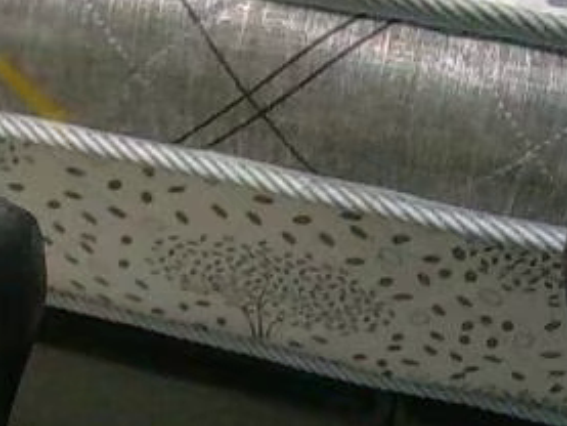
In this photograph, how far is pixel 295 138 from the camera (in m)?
0.297

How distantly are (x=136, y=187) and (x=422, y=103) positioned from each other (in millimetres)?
120

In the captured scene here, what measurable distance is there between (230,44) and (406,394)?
0.708 feet

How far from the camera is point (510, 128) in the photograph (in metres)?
0.276

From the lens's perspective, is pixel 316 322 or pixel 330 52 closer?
pixel 330 52

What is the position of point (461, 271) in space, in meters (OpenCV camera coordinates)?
(0.068, 0.022, 0.321)

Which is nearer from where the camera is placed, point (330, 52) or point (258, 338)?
point (330, 52)

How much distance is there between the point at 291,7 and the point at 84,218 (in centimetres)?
13.6

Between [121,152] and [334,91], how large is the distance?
0.290 feet

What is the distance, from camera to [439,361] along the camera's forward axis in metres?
0.382

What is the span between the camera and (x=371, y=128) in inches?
11.28

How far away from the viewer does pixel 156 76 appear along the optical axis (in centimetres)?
30.0

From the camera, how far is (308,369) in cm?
42.8

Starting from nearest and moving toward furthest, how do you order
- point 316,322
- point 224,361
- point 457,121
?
point 457,121
point 316,322
point 224,361

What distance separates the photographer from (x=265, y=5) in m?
0.289

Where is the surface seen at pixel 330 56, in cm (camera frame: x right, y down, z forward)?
(1.6, -5.3, 28.4)

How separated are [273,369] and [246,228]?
4.89 inches

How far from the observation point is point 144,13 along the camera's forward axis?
295mm

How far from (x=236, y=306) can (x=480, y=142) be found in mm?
158

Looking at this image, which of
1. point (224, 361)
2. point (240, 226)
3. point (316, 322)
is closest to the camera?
point (240, 226)

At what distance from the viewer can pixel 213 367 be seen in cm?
44.1

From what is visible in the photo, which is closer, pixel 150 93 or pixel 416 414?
pixel 150 93

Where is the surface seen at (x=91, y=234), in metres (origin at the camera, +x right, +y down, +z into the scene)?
(-0.086, 0.010, 0.369)
